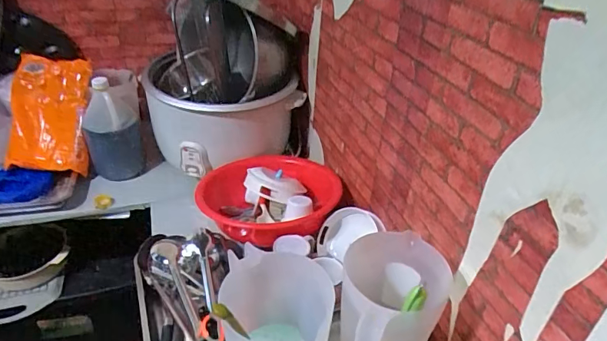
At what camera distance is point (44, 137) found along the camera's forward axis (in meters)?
1.156

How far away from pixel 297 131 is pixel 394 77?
542 millimetres

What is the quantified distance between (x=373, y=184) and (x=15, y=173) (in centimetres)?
92.7

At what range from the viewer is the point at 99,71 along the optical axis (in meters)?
1.212

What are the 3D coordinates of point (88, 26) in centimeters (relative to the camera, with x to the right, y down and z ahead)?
(-56.2, -37.7, 114.5)

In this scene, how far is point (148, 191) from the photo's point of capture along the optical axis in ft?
4.137

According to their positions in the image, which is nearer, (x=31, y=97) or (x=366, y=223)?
(x=366, y=223)

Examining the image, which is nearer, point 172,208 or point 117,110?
point 117,110

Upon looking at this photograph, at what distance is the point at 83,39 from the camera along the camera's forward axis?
1185mm

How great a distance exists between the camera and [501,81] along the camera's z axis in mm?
602

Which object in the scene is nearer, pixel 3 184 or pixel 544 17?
pixel 544 17

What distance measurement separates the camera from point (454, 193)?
715 mm

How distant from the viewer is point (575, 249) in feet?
1.688

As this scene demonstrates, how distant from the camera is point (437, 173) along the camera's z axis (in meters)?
0.763

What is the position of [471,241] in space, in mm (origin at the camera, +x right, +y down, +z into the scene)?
(264, 112, 687)

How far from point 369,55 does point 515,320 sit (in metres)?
0.584

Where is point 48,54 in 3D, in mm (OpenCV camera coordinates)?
(-668, -303, 1147)

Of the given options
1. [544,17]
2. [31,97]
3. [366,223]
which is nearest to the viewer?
[544,17]

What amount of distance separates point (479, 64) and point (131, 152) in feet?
2.973

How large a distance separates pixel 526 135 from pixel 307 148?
910 millimetres

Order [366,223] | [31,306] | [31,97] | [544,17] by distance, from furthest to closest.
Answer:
[31,306] → [31,97] → [366,223] → [544,17]

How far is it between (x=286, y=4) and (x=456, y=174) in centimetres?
108.6

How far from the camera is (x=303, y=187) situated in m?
1.148
